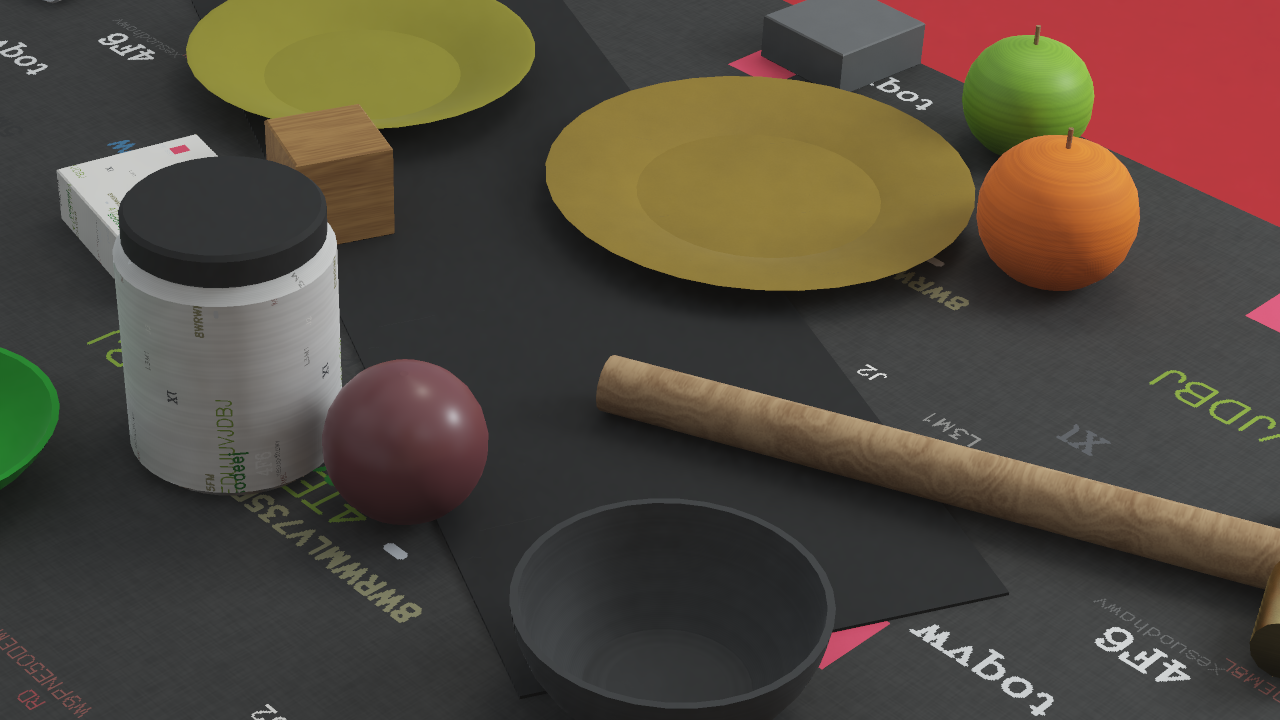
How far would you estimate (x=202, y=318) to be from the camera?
931 millimetres

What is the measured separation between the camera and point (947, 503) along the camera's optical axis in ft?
3.260

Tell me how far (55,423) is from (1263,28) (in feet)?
8.088

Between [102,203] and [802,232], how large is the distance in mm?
335

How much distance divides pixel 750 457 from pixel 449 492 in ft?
0.475

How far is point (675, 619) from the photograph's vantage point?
92.0 centimetres

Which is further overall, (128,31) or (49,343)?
(128,31)

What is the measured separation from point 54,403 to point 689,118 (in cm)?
40.2

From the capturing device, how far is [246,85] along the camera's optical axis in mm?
1261

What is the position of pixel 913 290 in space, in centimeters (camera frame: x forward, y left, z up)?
(114.1, -13.0, 3.3)

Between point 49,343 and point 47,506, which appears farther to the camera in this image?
point 49,343

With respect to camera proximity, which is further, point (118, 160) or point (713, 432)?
point (118, 160)

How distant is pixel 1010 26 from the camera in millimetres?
3128

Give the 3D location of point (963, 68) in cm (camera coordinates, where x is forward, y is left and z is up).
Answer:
(302.2, -40.8, 36.8)

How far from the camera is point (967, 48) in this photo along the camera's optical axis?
10.071 feet

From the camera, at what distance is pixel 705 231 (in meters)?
1.168

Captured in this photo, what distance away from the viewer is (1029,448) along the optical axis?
1038 mm
